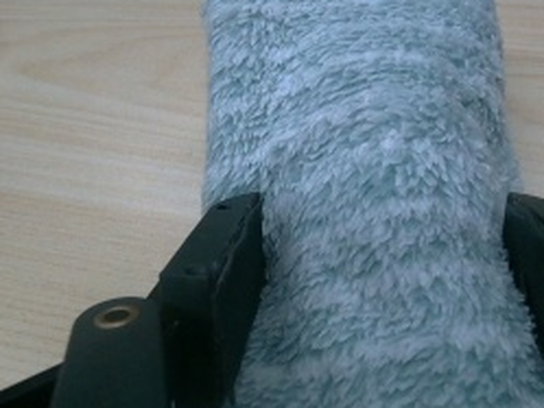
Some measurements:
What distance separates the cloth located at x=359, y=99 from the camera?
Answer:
9.4cm
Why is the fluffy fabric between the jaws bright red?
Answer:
The fluffy fabric isn't bright red; it's a pale blue-green.
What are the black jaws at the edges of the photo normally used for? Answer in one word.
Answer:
Gripping
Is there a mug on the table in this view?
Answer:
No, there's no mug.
